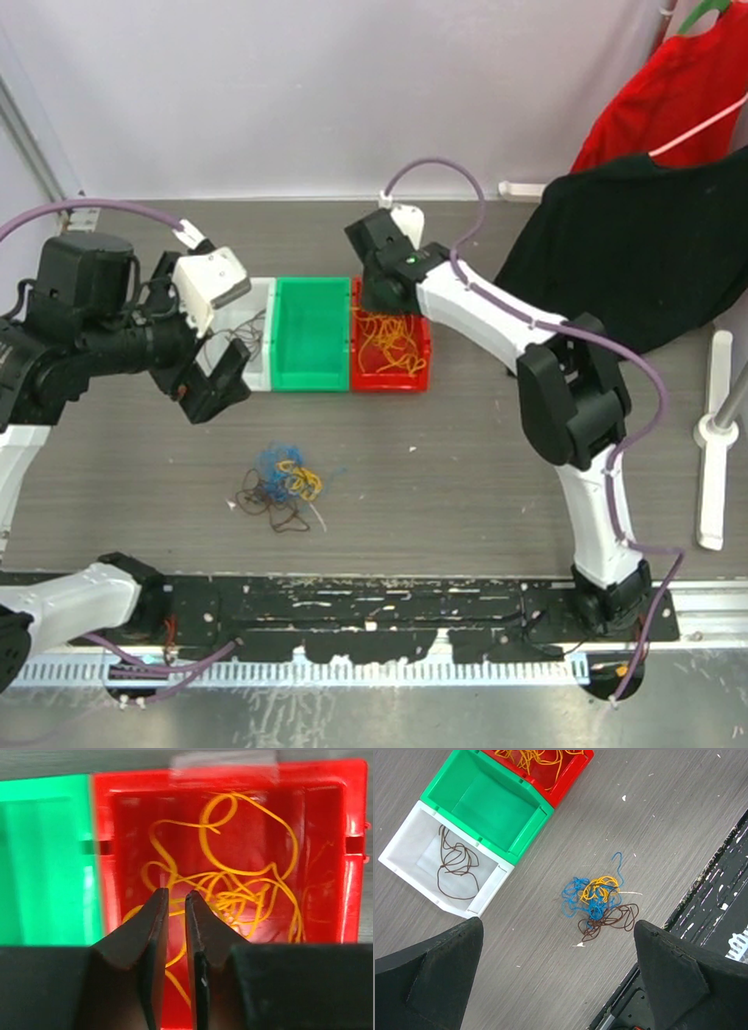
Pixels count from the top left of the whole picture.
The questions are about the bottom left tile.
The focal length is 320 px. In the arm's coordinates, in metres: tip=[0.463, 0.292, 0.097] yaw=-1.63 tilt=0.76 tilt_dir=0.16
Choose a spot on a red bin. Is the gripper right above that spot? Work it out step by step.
Red bin: at (315, 770)
Where the gripper would land: (197, 871)
Gap right in the picture ≈ 0.059 m
Gap up in the picture ≈ 0.056 m
Picture right, in the arm's axes = (cos(yaw), sin(yaw)) = (cos(-1.63), sin(-1.63)) = (-0.059, -0.998)
Picture up, in the arm's axes = (-sin(yaw), cos(yaw)) = (0.998, -0.059)
Move = gap right × picture right + gap up × picture up = 0.059 × (-0.059, -0.998) + 0.056 × (0.998, -0.059) = (0.052, -0.062) m
Target = tip + move = (0.463, 0.292) + (0.052, -0.062) = (0.515, 0.230) m
Distance to move = √(0.052² + (-0.062)²) = 0.081 m
Lined up (within 0.02 m)? 0.081 ≥ 0.02, so no
